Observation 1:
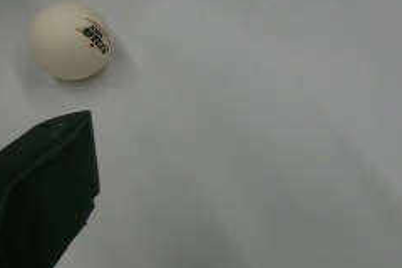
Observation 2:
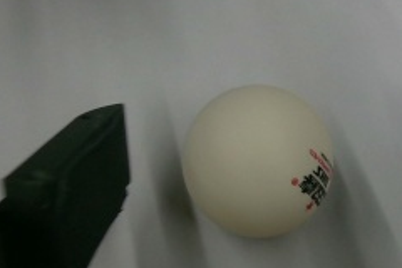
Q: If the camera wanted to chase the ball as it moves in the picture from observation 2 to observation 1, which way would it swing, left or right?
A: left
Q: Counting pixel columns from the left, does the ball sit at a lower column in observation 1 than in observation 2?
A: yes
